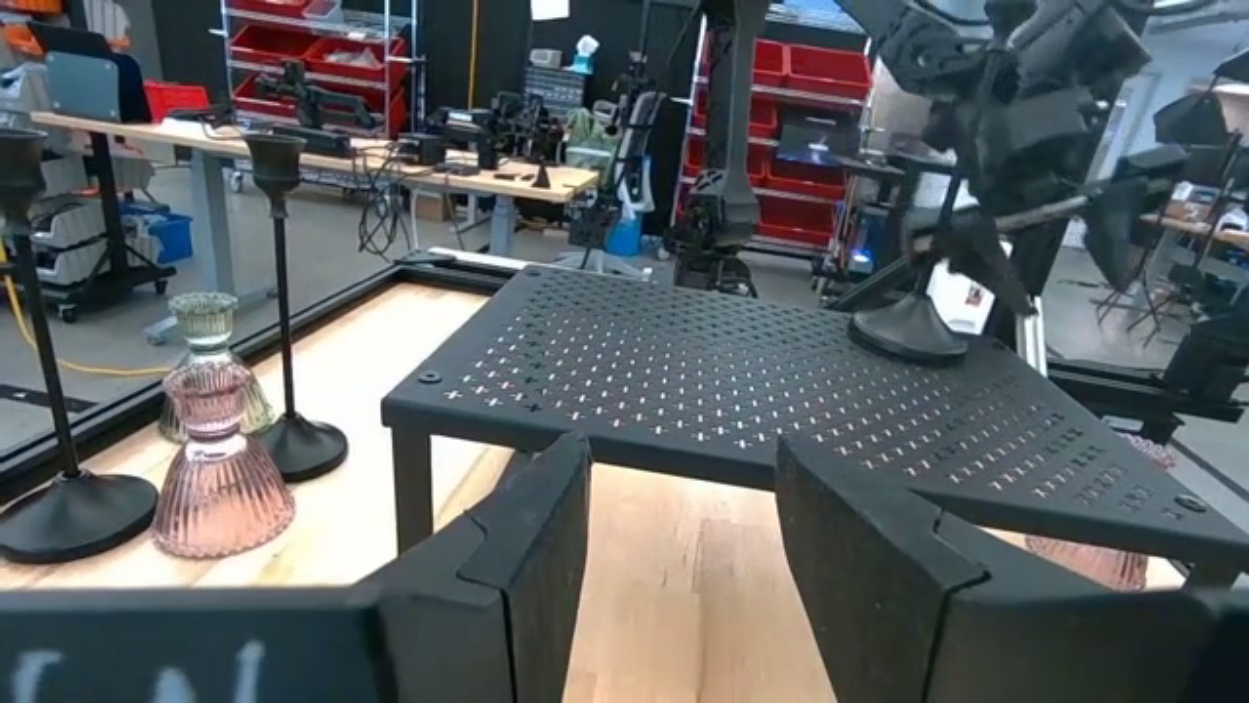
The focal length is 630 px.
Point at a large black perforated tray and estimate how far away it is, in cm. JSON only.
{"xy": [670, 370], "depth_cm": 29.9}
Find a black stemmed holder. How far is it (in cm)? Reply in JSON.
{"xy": [88, 510], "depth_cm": 33.7}
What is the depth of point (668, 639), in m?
0.322
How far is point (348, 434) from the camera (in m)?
0.455
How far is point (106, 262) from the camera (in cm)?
254.8
